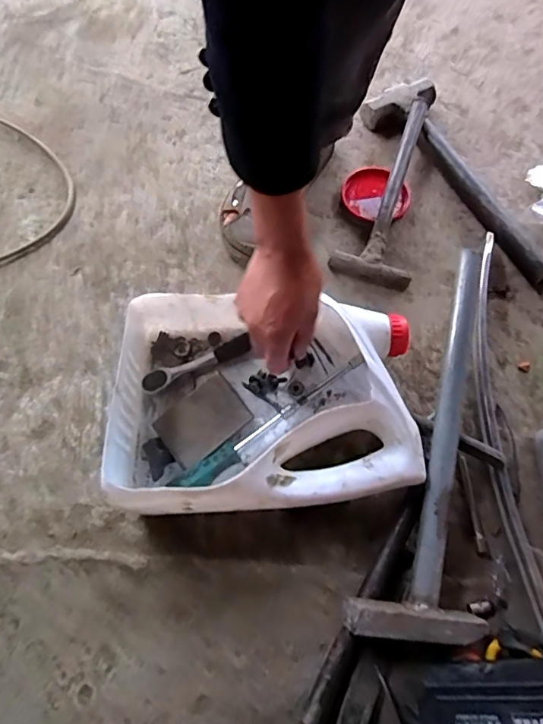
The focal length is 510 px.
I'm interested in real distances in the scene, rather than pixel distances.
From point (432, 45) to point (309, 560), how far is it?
0.82 meters

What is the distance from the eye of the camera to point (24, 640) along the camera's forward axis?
50.8 centimetres

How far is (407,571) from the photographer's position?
509 millimetres

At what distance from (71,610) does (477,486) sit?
0.41m

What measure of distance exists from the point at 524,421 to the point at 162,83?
70.6 cm

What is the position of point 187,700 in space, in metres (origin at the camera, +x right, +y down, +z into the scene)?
(-0.069, 0.288, 0.487)

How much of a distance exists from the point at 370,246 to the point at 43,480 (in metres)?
0.45

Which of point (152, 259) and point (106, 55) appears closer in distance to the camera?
point (152, 259)

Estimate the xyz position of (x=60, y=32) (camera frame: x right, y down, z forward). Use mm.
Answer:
(-345, -546, 808)

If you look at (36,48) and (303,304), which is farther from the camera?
(36,48)

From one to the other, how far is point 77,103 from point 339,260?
474 mm

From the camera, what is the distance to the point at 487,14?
0.82 meters

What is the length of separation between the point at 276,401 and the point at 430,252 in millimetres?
287

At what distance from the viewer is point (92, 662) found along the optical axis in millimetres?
500

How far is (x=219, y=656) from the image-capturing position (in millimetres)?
498

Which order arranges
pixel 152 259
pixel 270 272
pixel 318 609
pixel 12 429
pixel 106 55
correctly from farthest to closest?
pixel 106 55 → pixel 152 259 → pixel 12 429 → pixel 318 609 → pixel 270 272

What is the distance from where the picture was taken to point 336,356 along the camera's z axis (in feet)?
1.92

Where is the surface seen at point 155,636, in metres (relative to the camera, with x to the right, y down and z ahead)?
(-0.102, 0.244, 0.506)

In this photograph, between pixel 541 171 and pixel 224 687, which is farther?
pixel 541 171

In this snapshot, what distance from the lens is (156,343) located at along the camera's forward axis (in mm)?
593

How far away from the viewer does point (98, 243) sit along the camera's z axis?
2.161 ft

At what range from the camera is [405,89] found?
0.71m

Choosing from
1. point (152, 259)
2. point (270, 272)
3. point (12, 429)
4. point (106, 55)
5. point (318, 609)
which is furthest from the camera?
point (106, 55)
